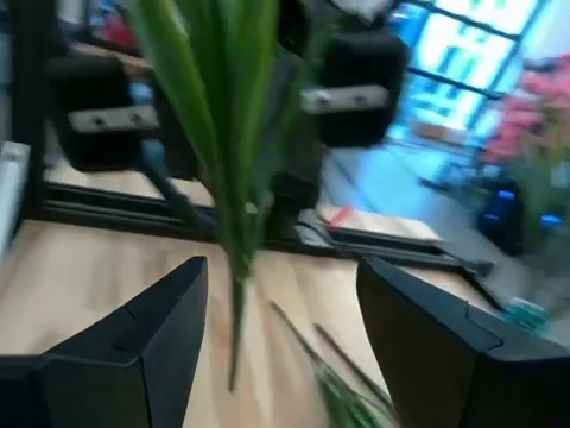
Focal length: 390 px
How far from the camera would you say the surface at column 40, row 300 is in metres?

It's roughly 0.39 m from the lens.

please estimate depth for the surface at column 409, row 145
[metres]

Roughly 4.86 m.

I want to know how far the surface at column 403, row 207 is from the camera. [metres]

It's 3.35 m away.

